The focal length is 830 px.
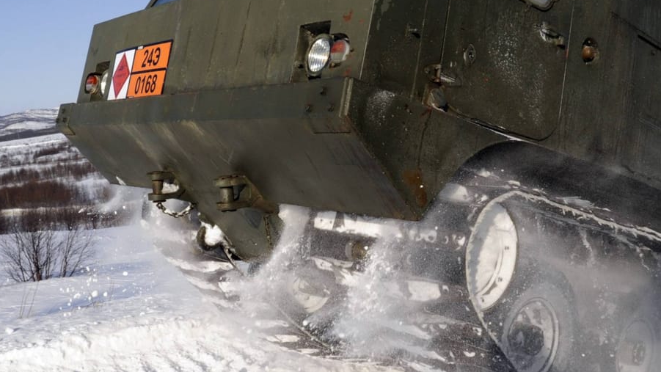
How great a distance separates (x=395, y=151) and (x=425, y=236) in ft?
1.50

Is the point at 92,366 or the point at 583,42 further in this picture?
the point at 92,366

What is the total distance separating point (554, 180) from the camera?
3868 millimetres

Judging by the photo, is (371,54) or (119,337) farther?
(119,337)

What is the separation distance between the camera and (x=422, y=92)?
3110mm

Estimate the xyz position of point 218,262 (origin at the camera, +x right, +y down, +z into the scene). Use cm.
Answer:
(-68, 47, 513)

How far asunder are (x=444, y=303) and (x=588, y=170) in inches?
41.8

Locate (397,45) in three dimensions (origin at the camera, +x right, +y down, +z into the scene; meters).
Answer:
(0.25, -0.52, 3.03)

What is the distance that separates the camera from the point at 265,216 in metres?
4.22

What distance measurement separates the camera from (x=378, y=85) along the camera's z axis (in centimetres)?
297

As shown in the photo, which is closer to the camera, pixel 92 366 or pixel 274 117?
pixel 274 117

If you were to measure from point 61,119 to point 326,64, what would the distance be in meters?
2.33

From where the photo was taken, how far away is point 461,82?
3.22 m

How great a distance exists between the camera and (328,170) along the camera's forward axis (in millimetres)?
3301

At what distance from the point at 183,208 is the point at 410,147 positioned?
6.89 feet

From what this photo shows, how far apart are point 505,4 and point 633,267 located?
1.65 metres

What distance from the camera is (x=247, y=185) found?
3.93 m

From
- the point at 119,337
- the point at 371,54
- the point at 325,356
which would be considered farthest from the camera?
the point at 119,337

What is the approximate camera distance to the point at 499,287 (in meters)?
3.46

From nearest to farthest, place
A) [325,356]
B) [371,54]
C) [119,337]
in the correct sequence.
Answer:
[371,54]
[325,356]
[119,337]

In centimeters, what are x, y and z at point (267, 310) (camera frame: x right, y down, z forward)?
(-38, 76, 516)

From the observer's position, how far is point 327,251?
3925 mm

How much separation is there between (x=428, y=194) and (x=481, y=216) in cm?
27
